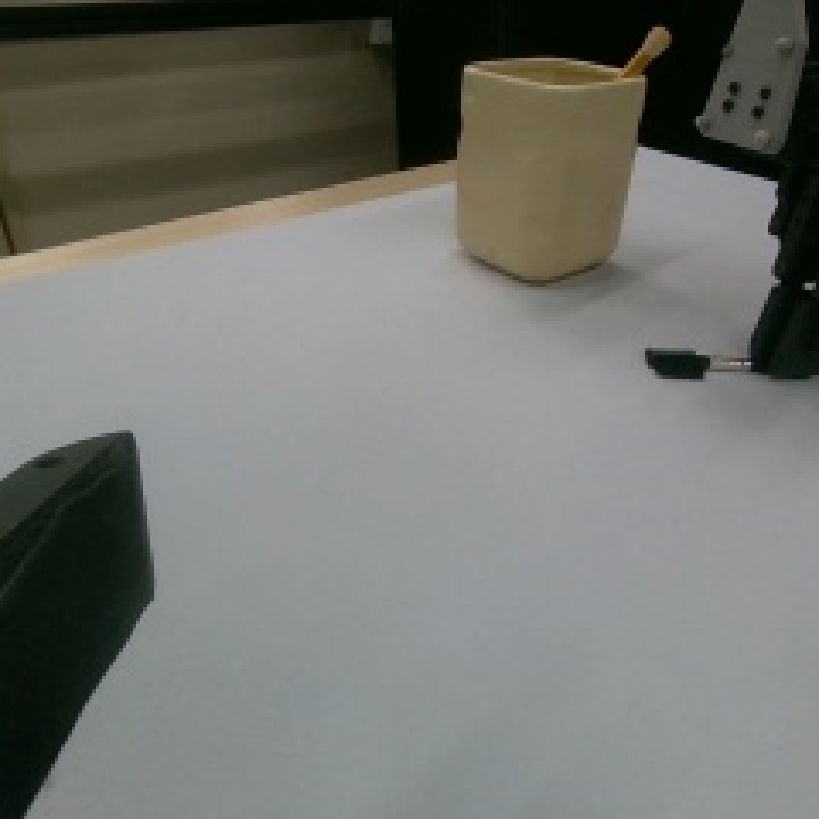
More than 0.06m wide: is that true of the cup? Yep
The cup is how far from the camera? 0.378m
